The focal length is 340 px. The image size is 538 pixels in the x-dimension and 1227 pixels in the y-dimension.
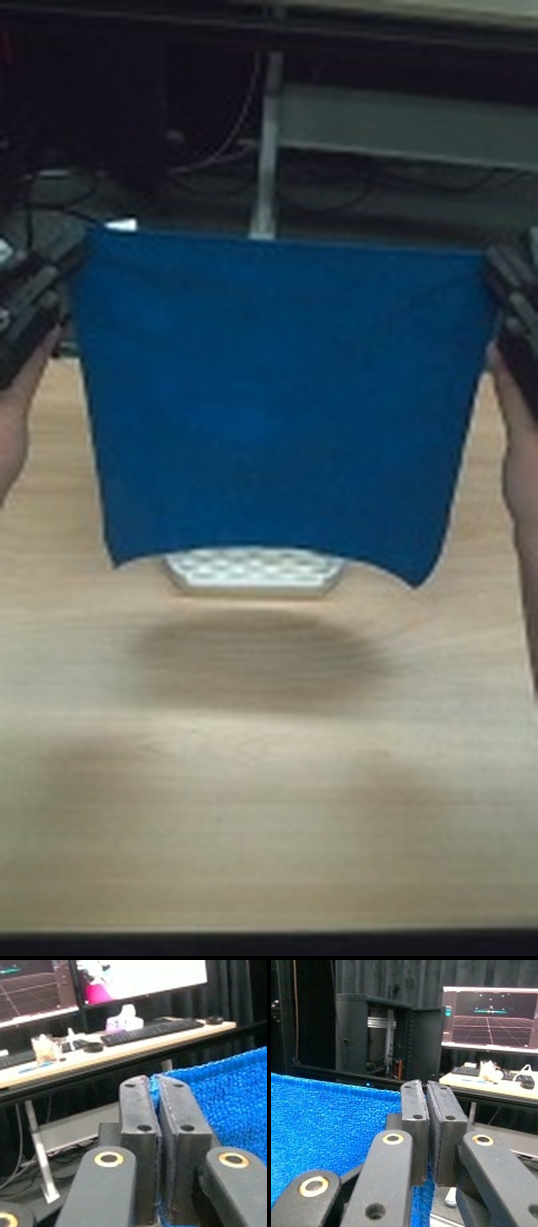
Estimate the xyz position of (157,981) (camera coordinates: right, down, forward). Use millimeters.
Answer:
(110, -529, 1615)

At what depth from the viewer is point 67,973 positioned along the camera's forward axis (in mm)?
1516

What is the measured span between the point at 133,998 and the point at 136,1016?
94 millimetres

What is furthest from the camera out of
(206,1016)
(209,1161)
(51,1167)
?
(206,1016)

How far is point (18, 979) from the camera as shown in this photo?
4.595 ft

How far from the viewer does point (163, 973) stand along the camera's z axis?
161.0cm

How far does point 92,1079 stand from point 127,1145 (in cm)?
99.5

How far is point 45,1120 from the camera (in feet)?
6.235

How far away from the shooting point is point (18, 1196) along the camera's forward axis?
175.0 cm

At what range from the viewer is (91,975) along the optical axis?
5.057 feet

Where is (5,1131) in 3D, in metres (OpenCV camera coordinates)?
(-0.711, 0.211, 1.874)

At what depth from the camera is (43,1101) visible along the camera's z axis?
1.877 metres

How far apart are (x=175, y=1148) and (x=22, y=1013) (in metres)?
1.479

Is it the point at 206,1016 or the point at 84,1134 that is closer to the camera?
the point at 84,1134

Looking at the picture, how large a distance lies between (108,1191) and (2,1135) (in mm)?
1964

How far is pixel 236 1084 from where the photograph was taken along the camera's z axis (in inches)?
6.45

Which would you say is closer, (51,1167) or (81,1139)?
(81,1139)

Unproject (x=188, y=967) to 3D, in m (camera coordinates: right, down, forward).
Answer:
(0.261, -0.600, 1.627)

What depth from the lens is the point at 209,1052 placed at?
2.446 m

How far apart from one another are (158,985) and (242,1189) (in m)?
1.647

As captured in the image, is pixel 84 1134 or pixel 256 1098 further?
pixel 84 1134

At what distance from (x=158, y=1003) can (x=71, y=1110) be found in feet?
2.868

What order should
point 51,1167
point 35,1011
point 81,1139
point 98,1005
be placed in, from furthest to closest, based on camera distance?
point 51,1167 > point 81,1139 > point 98,1005 > point 35,1011
